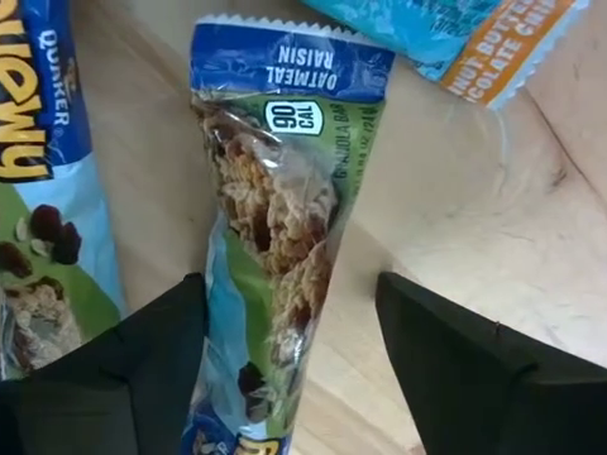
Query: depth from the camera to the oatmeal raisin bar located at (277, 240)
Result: About 8.0 centimetres
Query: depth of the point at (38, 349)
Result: About 8.7 centimetres
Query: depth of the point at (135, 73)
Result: About 8.3 centimetres
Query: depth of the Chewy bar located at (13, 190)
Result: About 7.2 centimetres
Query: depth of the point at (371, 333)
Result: About 11.9 centimetres
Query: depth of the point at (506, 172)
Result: About 10.1 centimetres
